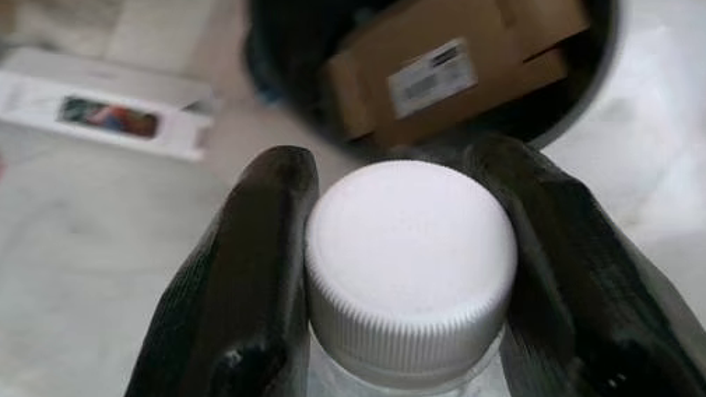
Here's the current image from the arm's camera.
- Can the hand, opened 10 mm, get around the white cap seen at (410, 243)? Answer yes or no.
- No.
- The cardboard box seen at (460, 48) and the white cap seen at (410, 243): distance in mm? A rough figure will do.
- The vector from the cardboard box seen at (460, 48) to the white cap seen at (410, 243) has a length of 515 mm.
